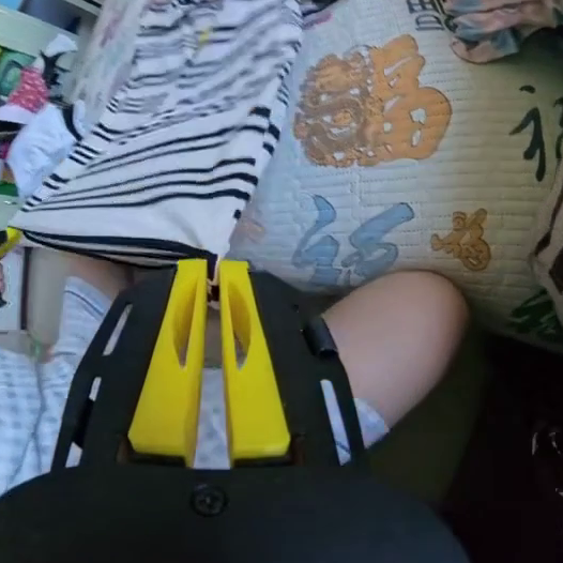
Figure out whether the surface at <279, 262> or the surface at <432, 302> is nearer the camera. surface at <432, 302>
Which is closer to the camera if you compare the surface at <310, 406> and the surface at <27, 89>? surface at <310, 406>
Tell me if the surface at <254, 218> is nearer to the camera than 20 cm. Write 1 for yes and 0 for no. 0
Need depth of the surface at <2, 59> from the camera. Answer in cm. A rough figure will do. 138
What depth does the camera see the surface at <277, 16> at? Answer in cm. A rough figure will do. 38
